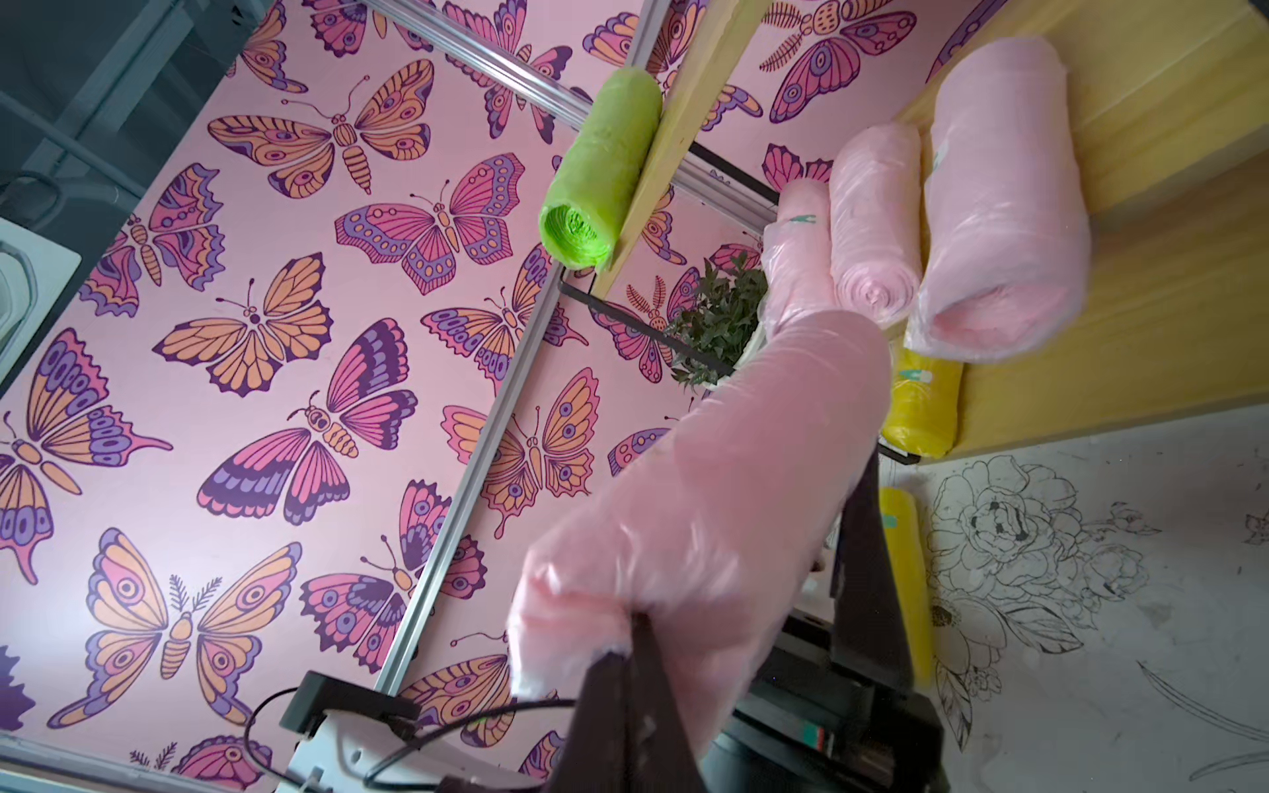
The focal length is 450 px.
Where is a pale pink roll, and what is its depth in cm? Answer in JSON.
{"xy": [1011, 243], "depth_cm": 17.4}
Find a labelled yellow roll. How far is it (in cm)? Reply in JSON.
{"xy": [919, 427], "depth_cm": 37.7}
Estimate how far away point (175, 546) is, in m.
0.560
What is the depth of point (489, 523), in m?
0.653
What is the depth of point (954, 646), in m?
0.337
